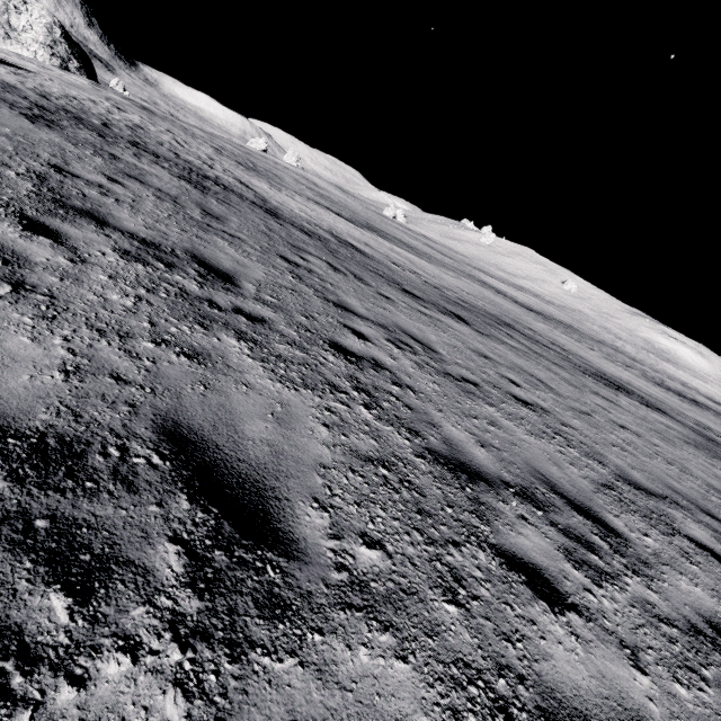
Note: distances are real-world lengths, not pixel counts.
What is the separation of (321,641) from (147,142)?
61.5ft

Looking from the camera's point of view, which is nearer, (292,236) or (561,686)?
(561,686)

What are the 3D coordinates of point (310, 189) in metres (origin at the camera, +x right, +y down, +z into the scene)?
(-6.50, -22.12, 46.72)

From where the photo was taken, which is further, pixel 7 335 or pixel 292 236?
pixel 292 236

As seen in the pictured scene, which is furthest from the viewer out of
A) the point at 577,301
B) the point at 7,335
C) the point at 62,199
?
the point at 577,301

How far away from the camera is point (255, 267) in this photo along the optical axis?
6.48m

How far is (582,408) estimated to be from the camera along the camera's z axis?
8.99 metres

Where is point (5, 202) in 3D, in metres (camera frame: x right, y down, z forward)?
(-3.97, -1.77, 4.03)

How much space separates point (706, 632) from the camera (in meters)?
3.25

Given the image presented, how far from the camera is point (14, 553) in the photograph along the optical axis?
1410mm

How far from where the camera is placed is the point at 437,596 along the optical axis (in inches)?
86.4

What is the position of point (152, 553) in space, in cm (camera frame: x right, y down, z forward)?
(-95, 88, 165)

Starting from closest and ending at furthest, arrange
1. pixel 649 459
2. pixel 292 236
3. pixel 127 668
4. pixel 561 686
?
pixel 127 668 → pixel 561 686 → pixel 649 459 → pixel 292 236

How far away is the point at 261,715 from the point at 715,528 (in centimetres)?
764

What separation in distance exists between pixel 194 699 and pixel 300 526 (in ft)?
3.01

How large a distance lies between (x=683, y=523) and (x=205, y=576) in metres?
6.75

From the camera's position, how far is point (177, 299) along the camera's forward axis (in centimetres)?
397

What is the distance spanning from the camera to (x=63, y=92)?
54.0 ft

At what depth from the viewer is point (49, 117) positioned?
9969 mm

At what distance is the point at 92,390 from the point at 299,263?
671 cm

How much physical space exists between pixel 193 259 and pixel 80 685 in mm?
5088

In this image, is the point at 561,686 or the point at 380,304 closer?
the point at 561,686

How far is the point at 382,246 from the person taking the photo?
2334 centimetres
